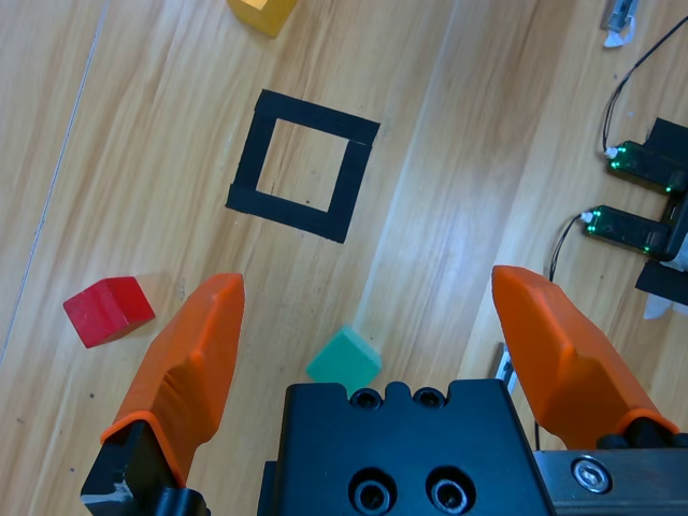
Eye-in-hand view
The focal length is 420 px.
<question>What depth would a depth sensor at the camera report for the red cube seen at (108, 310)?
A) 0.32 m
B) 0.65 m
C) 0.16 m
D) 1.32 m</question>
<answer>A</answer>
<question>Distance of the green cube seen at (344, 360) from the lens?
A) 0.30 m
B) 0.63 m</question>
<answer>A</answer>
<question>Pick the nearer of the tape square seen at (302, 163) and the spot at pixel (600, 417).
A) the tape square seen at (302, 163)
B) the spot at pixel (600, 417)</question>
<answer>B</answer>
